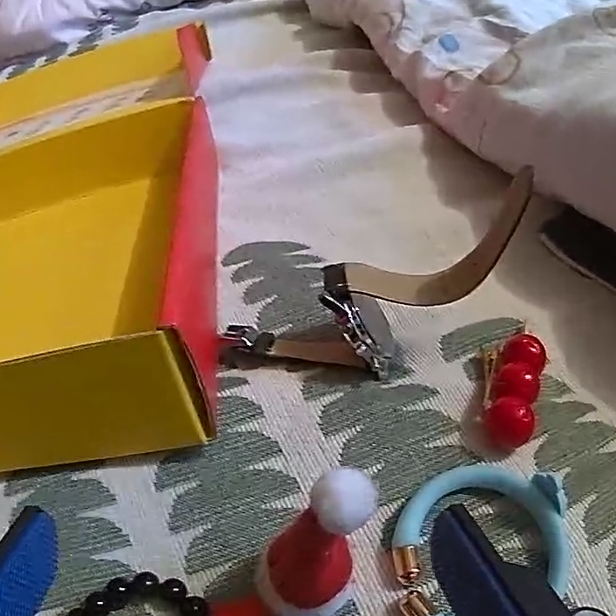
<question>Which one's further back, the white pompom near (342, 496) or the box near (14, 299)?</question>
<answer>I'd go with the box.</answer>
